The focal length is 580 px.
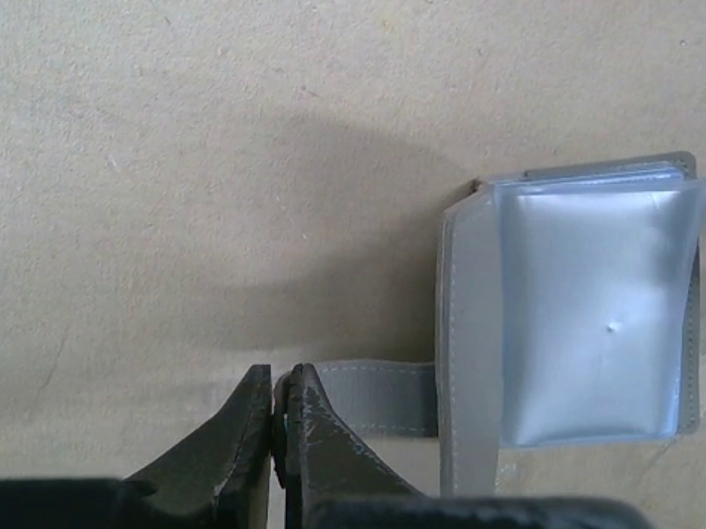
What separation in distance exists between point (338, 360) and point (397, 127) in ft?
0.261

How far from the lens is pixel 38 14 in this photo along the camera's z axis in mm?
149

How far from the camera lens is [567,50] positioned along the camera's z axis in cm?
21.1

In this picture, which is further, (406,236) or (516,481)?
(516,481)

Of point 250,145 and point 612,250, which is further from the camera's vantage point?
point 612,250

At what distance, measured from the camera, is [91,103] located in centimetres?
15.7

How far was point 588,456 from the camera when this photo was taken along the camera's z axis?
0.806 feet

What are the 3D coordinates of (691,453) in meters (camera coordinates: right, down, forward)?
(0.153, 0.086, 0.269)

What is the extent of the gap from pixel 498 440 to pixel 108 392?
12.4 cm

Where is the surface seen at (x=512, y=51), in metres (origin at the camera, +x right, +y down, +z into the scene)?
(0.054, -0.072, 0.203)

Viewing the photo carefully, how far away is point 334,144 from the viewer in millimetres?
184

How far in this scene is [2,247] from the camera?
15.4cm

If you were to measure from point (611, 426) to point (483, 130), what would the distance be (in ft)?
0.378

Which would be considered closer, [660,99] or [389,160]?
[389,160]

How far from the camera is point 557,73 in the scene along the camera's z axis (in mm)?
211

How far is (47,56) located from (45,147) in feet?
0.079

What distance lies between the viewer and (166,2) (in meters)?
0.160

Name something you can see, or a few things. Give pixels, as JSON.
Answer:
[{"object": "clear plastic sleeves", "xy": [593, 313]}]
